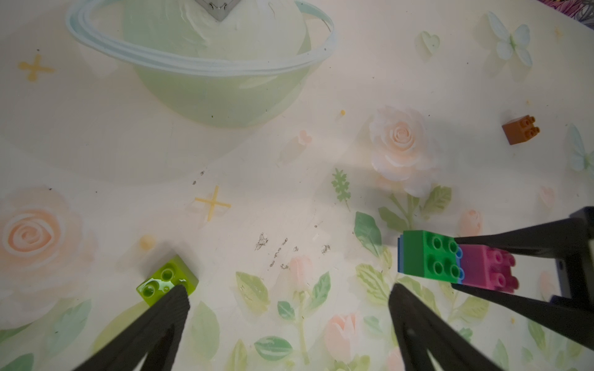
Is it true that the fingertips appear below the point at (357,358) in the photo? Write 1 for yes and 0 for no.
0

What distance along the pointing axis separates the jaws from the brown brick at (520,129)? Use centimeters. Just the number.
24.9

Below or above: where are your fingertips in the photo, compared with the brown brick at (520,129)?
below

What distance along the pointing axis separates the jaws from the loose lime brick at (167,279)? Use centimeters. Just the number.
5.4

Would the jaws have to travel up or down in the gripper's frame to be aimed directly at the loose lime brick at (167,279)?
down

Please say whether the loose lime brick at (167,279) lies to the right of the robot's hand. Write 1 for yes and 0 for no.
0

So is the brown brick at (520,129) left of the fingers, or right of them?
right

